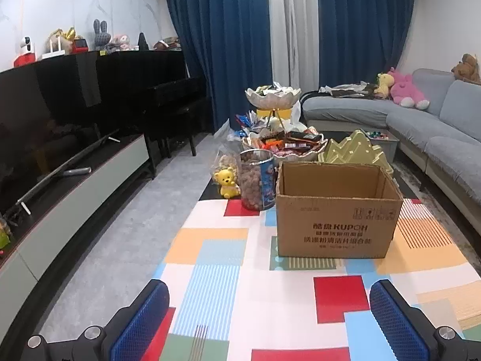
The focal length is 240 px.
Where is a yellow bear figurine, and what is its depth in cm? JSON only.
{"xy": [224, 177], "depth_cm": 69.0}
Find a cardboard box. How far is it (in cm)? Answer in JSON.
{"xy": [332, 209], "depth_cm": 42.2}
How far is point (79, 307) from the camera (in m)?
0.812
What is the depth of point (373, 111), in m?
1.893
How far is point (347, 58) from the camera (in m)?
2.338
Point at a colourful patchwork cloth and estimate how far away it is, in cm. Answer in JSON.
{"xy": [268, 356], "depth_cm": 32.5}
